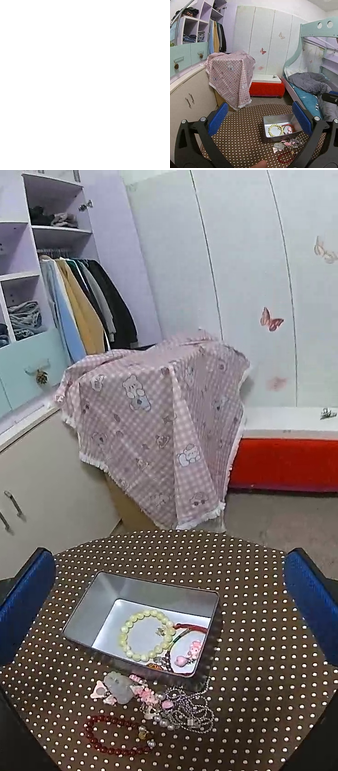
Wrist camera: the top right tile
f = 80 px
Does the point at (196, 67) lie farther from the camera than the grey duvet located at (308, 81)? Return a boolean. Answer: False
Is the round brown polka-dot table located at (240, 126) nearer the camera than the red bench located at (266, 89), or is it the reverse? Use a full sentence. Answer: Between the round brown polka-dot table located at (240, 126) and the red bench located at (266, 89), the lens is nearest to the round brown polka-dot table.
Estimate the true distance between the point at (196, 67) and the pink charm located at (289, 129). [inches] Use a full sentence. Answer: The pink charm located at (289, 129) lies at a distance from the point at (196, 67) of about 39.9in.
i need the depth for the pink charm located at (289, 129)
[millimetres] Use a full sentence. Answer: The distance from the camera to the pink charm located at (289, 129) is 276mm.
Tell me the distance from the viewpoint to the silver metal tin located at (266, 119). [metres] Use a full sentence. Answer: The silver metal tin located at (266, 119) lies at roughly 0.294m from the camera.
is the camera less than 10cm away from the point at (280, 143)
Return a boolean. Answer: False
